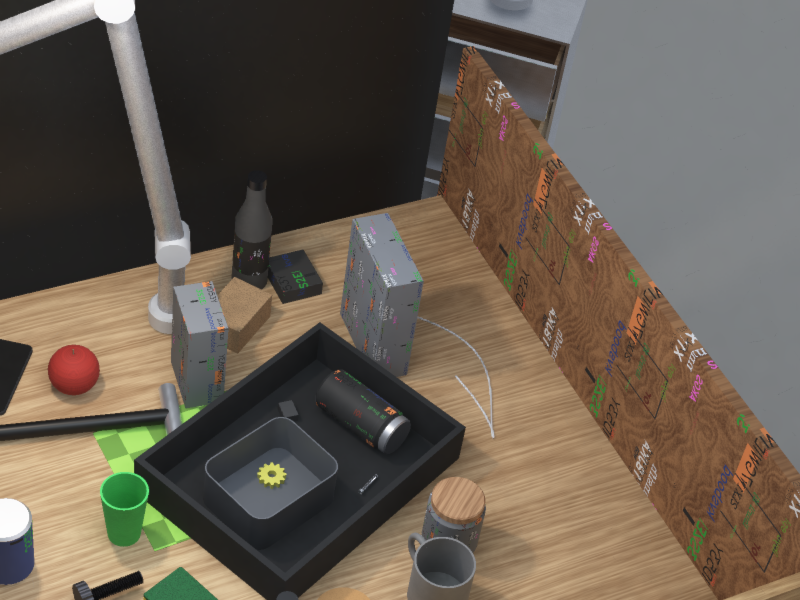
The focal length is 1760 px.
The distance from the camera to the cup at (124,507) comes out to 2.55 m.
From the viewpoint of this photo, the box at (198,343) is 2.63 m away.
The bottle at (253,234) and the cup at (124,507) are 0.52 m apart.
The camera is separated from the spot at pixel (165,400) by 2.70 m.
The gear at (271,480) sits 2.63 m from the camera.
